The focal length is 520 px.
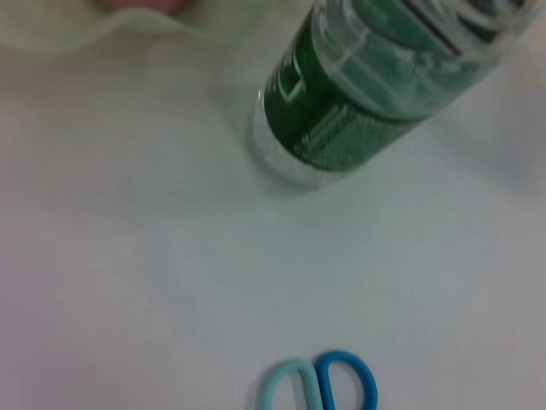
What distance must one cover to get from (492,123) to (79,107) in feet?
0.73

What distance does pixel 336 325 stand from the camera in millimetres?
236

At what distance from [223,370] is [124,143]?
4.21 inches

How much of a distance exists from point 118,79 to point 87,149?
0.04m

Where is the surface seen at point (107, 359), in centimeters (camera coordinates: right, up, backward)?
(-6.2, -5.9, -20.4)

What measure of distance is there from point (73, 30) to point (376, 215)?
16.7cm

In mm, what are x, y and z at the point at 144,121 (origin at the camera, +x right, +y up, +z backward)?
(-56, 39, -237)

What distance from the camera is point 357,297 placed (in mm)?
243

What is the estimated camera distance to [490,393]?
0.817 feet

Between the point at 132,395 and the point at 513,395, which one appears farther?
the point at 513,395

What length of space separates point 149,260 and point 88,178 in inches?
1.72

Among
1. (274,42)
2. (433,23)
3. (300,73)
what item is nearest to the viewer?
(433,23)

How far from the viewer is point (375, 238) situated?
255 millimetres

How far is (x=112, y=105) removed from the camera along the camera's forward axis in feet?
0.77

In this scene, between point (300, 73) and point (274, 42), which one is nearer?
point (300, 73)

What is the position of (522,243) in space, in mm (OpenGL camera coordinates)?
(137, -20, -281)

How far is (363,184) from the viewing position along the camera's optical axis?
262 millimetres

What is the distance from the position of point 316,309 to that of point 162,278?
0.07 metres

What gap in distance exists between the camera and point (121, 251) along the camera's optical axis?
217mm

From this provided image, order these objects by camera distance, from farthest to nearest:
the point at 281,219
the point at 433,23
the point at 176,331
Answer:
1. the point at 281,219
2. the point at 176,331
3. the point at 433,23

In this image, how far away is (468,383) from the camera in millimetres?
247

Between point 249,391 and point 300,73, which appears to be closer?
point 300,73

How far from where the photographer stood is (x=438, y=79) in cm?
15.7
